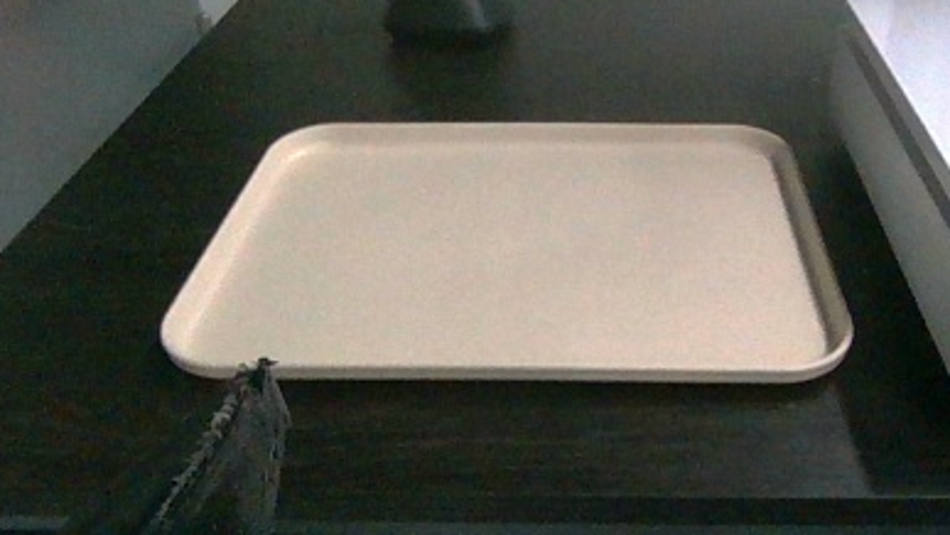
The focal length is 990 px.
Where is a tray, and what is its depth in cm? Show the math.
Location: (531, 251)
Edge pixels: (208, 249), (826, 255)
Size in pixels = √((826 - 208)² + (255 - 249)²) = 618 px
True size ≈ 30.3 cm
Depth = focal length · true size / size in pixels = 990 · 30.3 / 618 = 48.5 cm
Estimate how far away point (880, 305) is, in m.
0.459
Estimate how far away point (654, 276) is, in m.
0.480
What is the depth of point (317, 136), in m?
0.594
